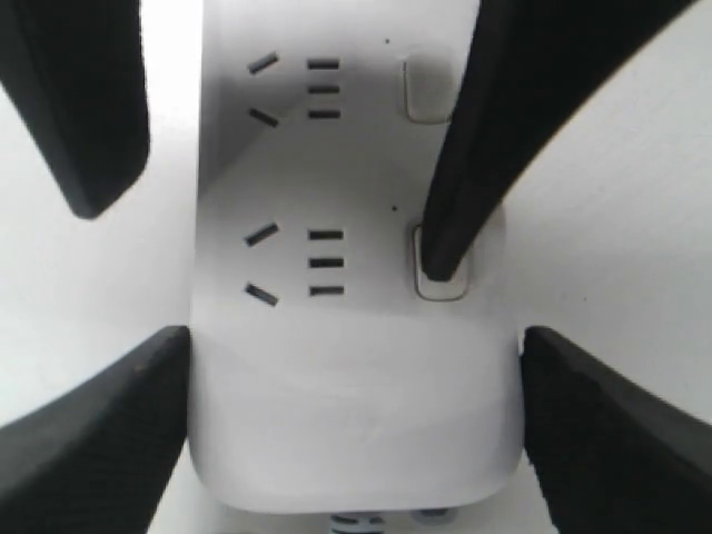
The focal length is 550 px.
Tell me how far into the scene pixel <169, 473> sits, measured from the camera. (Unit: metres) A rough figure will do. 0.11 metres
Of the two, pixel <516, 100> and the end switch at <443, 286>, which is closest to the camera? pixel <516, 100>
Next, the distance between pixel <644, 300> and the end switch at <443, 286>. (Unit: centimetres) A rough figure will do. 6 centimetres
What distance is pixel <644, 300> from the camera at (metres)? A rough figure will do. 0.15 metres
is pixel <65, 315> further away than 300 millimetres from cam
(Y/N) N
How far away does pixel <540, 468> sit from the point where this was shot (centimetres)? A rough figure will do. 11 centimetres
